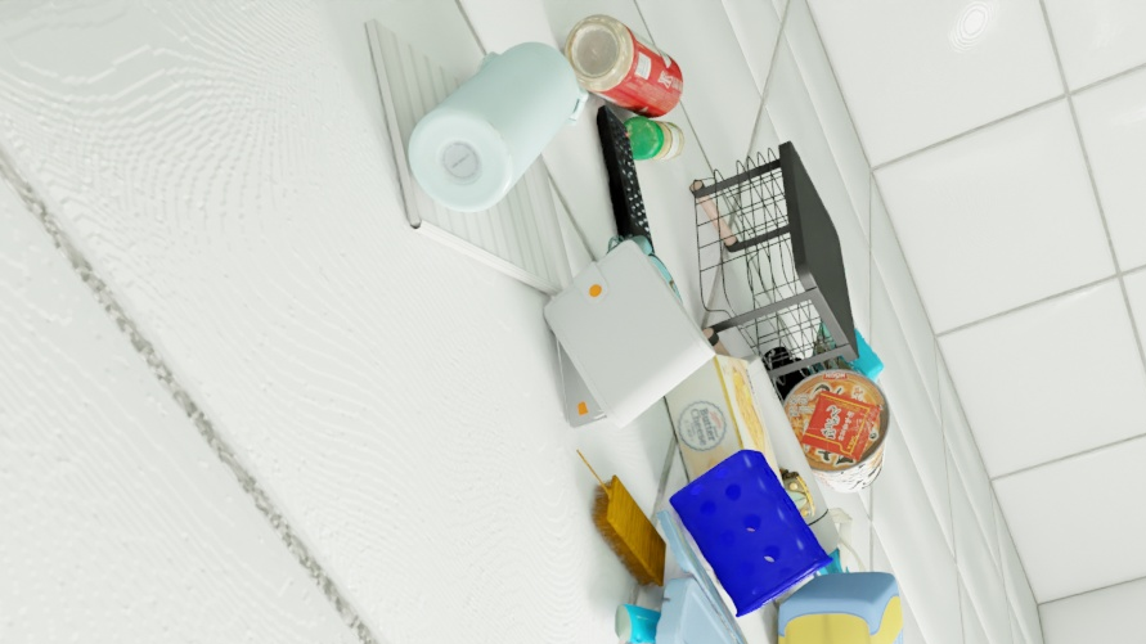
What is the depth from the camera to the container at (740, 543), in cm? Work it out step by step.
Opposite edges: (711, 468), (789, 590)
Actual span parallel to the image plane ~ 12.1 cm
Apparent span = sqrt((789 - 711)**2 + (590 - 468)**2) = 145 px
Focal length ~ 1180 px
Distance from the camera = focal length * actual span / apparent span = 1180 * 12.1 / 145 = 98.5 cm
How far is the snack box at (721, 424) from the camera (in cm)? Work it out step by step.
Opposite edges: (743, 360), (776, 472)
Actual span parallel to the image plane ~ 10.7 cm
Apparent span = sqrt((776 - 743)**2 + (472 - 360)**2) = 117 px
Distance from the camera = focal length * actual span / apparent span = 1180 * 10.7 / 117 = 107.9 cm
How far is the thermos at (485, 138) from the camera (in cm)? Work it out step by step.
Opposite edges: (560, 52), (427, 196)
Actual span parallel to the image plane ~ 13.1 cm
Apparent span = sqrt((560 - 427)**2 + (196 - 52)**2) = 196 px
Distance from the camera = focal length * actual span / apparent span = 1180 * 13.1 / 196 = 78.9 cm
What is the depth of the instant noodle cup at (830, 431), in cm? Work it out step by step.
Opposite edges: (839, 369), (839, 492)
Actual span parallel to the image plane ~ 14.1 cm
Apparent span = 492 - 369 = 123 px
Distance from the camera = focal length * actual span / apparent span = 1180 * 14.1 / 123 = 135.3 cm
